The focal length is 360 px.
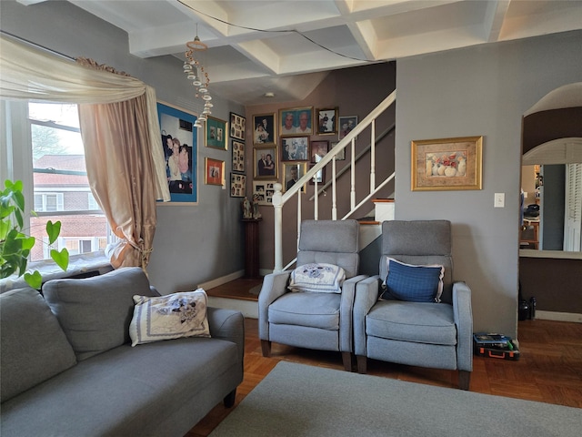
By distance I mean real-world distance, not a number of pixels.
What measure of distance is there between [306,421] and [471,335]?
1095 mm

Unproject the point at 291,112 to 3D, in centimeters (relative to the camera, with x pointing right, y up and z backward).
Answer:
(1, 135, -461)

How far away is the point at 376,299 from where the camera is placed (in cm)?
269

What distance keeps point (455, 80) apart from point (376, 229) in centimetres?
139

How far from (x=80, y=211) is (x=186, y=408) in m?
1.77

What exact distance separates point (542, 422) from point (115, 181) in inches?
119

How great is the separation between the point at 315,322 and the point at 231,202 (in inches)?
93.4

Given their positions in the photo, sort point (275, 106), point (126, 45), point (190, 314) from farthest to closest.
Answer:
point (275, 106) → point (126, 45) → point (190, 314)

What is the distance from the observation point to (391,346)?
234 centimetres

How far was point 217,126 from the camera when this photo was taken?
165 inches

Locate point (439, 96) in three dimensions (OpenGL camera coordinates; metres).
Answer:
(1.24, 1.01, -3.02)

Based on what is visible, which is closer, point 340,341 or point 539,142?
point 340,341

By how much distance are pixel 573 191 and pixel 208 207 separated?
3638mm

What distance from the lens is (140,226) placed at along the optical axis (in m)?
2.86

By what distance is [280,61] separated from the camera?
3543 mm

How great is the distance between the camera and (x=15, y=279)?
2.12 meters

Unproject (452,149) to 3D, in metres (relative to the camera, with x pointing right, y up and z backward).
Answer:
(1.33, 0.57, -3.00)

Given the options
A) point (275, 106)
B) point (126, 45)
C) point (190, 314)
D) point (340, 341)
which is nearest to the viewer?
point (190, 314)

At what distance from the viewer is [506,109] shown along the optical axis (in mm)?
2855

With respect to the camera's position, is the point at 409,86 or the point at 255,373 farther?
the point at 409,86

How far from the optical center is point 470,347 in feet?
7.17

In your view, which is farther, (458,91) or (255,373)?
(458,91)

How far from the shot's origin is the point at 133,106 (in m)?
2.82
